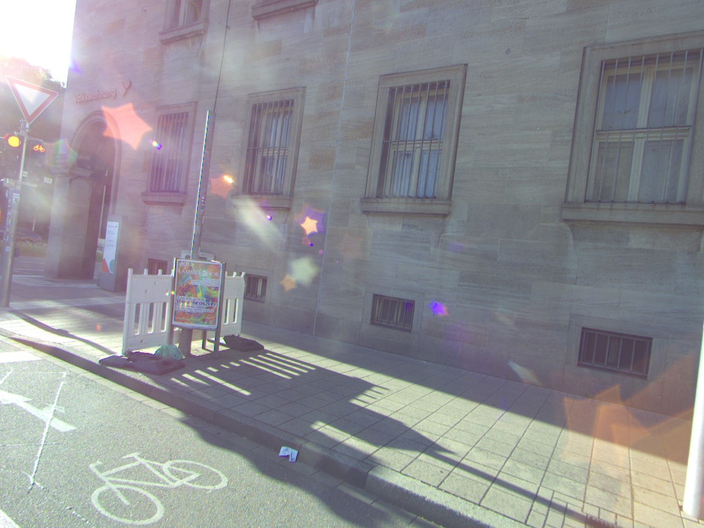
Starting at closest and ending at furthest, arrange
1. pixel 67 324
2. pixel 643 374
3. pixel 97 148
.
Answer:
pixel 643 374
pixel 67 324
pixel 97 148

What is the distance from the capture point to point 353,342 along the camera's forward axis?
785 centimetres

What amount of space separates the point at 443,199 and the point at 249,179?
4.43 metres

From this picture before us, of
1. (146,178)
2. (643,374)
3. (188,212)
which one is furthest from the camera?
(146,178)

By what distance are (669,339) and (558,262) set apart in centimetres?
161

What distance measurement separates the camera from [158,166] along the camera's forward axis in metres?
11.4

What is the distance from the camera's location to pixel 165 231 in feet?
36.0

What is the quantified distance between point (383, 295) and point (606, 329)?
3.43 metres

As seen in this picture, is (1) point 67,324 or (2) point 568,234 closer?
(2) point 568,234

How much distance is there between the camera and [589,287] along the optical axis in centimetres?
600

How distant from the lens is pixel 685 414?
5325 mm

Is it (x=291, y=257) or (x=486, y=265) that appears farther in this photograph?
(x=291, y=257)

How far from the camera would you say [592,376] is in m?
5.89

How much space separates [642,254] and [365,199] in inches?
169

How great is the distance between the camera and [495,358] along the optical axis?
6562mm

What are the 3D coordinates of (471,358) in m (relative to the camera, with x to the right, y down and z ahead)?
(1.88, 1.43, 6.75)

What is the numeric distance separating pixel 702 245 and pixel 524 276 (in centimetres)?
213

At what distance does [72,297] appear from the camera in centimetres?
1024

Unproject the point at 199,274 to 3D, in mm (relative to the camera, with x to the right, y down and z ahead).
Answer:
(-2034, 134, 5781)

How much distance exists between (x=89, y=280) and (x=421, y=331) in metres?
12.4

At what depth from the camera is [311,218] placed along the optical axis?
28.3 ft

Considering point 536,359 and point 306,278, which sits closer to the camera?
point 536,359

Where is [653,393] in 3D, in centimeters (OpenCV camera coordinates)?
(387, 160, 551)
